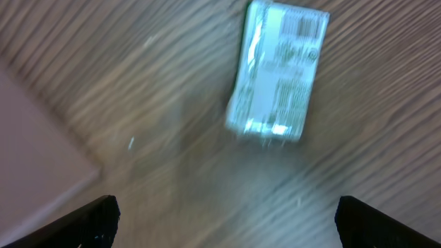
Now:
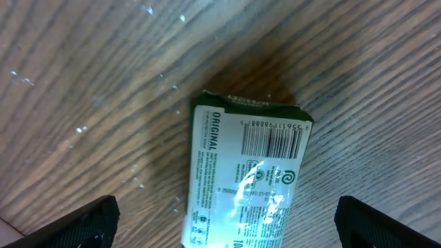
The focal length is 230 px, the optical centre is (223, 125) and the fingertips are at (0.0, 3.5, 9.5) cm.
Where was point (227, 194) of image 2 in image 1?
[269, 66]
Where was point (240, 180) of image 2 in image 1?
[280, 55]
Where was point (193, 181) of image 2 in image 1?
[243, 61]
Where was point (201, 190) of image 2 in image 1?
[250, 64]
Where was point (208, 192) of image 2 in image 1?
[255, 66]
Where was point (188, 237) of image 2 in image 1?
[233, 113]
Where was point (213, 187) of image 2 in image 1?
[260, 61]
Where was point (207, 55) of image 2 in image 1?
out of view
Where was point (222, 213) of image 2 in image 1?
[263, 84]
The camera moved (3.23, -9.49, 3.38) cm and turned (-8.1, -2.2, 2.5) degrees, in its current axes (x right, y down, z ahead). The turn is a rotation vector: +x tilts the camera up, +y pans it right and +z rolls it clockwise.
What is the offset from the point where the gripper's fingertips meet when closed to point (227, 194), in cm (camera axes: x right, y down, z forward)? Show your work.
In image 1: (269, 66)
Lens distortion: small
With the camera's turn undone = (269, 66) rotated by (8.1, 2.2, -2.5) degrees = (277, 27)
Parallax in y = 27 - 194 = -167 px
Pixels from centre = 27 - 125 = -98 px
Depth = (focal length * move down - pixels from centre * move ahead) / parallax = (230 * (-9.49) - (-98) * 3.38) / (-167) = (-2182.7 - (-331.24)) / (-167) = -1851.46 / (-167) = 11.1 cm
Right of the camera = (x - centre x) * depth / focal length = (227 - 223) * 11.1 / 230 = 0.2 cm
Down from the camera = (y - centre y) * depth / focal length = (194 - 125) * 11.1 / 230 = 3.3 cm
Offset = (right, down, depth) - fingertips = (0.2, 3.3, 11.1) - (0.0, 3.5, 9.5) = (0.2, -0.2, 1.6) cm
If I closed now, would that point be between the fingertips? no
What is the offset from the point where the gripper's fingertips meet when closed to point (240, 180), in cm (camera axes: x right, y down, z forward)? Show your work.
In image 1: (280, 55)
Lens distortion: small
With the camera's turn undone = (280, 55) rotated by (8.1, 2.2, -2.5) degrees = (289, 14)
Parallax in y = 14 - 180 = -166 px
Pixels from centre = 14 - 125 = -111 px
Depth = (focal length * move down - pixels from centre * move ahead) / parallax = (230 * (-9.49) - (-111) * 3.38) / (-166) = (-2182.7 - (-375.18)) / (-166) = -1807.52 / (-166) = 10.9 cm
Right of the camera = (x - centre x) * depth / focal length = (240 - 223) * 10.9 / 230 = 0.8 cm
Down from the camera = (y - centre y) * depth / focal length = (180 - 125) * 10.9 / 230 = 2.6 cm
Offset = (right, down, depth) - fingertips = (0.8, 2.6, 10.9) - (0.0, 3.5, 9.5) = (0.8, -0.9, 1.4) cm
If I closed now, would that point be between the fingertips? no
